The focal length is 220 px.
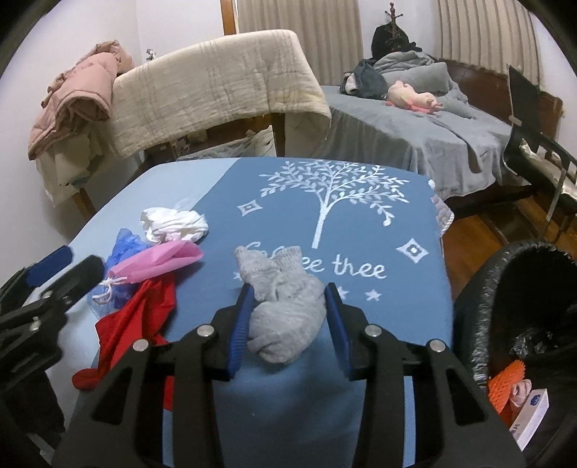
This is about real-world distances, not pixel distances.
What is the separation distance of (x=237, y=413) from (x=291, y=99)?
2.102ft

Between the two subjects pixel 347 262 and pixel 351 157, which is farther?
pixel 351 157

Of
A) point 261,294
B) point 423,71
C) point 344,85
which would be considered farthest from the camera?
point 344,85

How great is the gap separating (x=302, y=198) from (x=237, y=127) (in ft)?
7.516

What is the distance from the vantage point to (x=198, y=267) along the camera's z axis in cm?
20.2

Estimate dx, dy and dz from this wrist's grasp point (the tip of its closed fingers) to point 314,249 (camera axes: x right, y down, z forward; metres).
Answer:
(0.022, -0.025, 0.077)

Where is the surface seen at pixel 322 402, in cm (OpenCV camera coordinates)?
(2.1, 10.4, 10.9)

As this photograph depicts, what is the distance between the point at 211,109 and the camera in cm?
52.3

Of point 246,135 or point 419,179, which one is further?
point 246,135

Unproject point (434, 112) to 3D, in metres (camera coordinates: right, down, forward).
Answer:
(0.723, -0.625, 0.803)

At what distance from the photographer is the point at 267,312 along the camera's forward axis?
0.096m

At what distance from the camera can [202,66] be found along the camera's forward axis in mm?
433

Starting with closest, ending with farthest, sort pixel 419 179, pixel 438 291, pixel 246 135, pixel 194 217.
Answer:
pixel 438 291 < pixel 194 217 < pixel 419 179 < pixel 246 135

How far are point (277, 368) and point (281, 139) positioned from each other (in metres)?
0.682

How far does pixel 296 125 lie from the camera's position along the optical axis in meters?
0.598

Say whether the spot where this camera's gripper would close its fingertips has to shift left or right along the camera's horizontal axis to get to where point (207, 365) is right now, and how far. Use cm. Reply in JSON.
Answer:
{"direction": "left", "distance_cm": 2.9}

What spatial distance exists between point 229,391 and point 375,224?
0.204 m

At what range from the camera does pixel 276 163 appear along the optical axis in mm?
345

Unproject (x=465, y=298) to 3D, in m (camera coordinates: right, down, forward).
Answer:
(0.159, 0.056, 0.147)

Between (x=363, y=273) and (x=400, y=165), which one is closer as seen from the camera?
(x=363, y=273)

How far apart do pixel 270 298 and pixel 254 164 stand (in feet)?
0.969

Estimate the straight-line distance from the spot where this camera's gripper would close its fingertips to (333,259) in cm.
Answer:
7.7

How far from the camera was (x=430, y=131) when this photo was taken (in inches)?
24.87

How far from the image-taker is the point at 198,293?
0.589 ft

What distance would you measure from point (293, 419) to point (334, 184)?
26.4cm

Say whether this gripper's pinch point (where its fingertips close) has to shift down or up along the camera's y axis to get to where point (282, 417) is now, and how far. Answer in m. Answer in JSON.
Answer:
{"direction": "down", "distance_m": 0.076}

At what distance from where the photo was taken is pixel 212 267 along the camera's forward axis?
20.1cm
